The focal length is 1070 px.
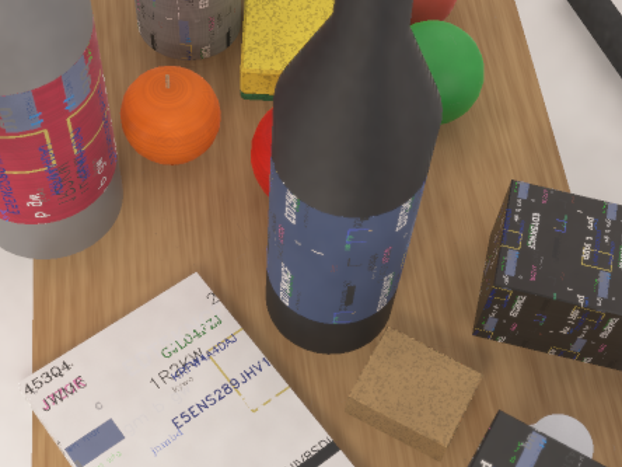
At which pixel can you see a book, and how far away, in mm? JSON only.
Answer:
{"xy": [198, 443], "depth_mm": 573}

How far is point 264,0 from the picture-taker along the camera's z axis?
2.343 feet

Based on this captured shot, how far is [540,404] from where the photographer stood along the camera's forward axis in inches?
23.99

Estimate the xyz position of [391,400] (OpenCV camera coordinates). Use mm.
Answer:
(44, 90, 579)

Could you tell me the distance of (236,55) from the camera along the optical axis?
2.390 ft

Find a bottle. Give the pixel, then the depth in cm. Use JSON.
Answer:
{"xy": [352, 142], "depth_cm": 45.0}

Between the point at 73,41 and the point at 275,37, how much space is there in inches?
8.36

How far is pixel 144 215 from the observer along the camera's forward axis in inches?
25.97

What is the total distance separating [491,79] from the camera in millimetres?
731

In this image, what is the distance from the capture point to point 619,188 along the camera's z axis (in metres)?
0.69

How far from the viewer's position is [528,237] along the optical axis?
0.59 meters

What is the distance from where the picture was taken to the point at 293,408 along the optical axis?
1.922 ft

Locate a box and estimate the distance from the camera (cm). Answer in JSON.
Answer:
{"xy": [598, 282], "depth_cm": 57.8}

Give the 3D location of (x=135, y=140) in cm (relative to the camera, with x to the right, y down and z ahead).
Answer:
(-10.5, -5.5, 64.8)

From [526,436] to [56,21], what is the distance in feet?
0.90
